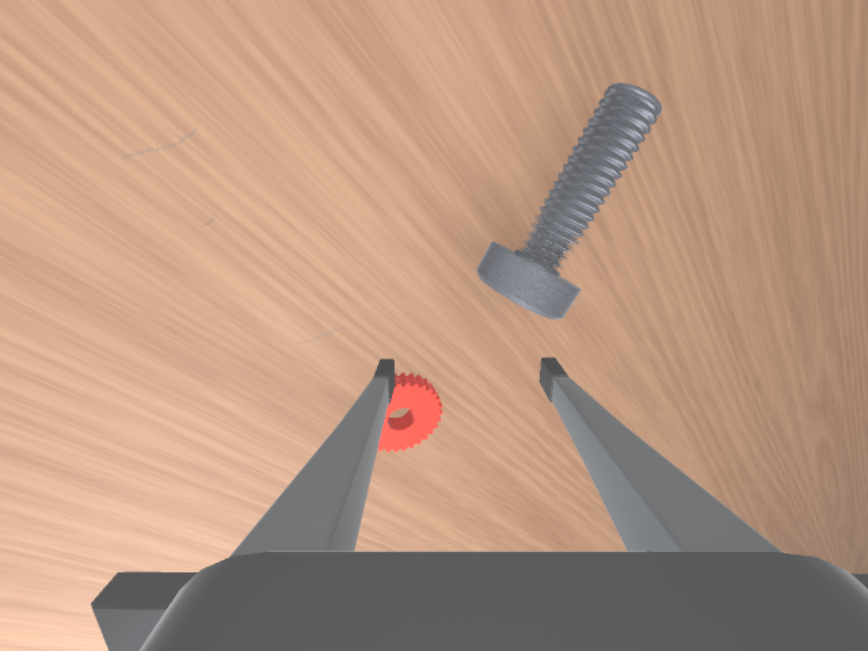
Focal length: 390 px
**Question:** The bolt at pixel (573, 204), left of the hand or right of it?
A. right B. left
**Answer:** A.

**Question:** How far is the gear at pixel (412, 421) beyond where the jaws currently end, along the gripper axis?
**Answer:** 12 mm.

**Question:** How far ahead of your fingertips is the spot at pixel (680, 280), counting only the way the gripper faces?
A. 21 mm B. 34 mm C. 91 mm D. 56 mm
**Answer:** D.

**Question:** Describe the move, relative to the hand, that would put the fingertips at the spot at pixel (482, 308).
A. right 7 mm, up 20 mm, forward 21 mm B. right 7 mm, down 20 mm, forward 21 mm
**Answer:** A.

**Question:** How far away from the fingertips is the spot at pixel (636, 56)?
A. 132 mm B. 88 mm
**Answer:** A.

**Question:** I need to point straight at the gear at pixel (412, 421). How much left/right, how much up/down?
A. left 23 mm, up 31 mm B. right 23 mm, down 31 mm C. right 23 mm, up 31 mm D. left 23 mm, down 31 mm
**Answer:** D.

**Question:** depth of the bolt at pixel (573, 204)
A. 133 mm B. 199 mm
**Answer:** A.

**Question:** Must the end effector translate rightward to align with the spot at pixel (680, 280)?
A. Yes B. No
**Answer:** A.

